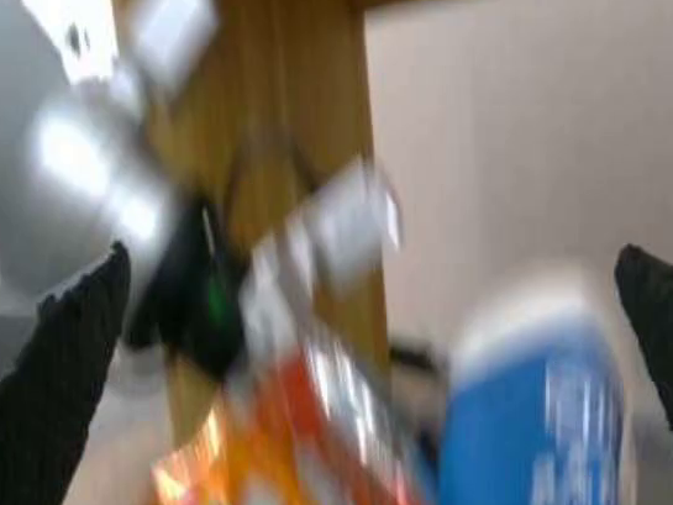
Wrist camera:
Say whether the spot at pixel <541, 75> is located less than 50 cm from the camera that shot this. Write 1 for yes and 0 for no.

0

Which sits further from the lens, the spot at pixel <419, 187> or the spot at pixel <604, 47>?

spot at pixel <419, 187>

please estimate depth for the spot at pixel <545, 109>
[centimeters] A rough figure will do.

93

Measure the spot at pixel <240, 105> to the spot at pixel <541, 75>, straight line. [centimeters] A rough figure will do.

47

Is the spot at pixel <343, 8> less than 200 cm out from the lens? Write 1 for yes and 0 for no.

1

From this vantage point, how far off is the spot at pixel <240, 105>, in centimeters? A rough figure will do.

76

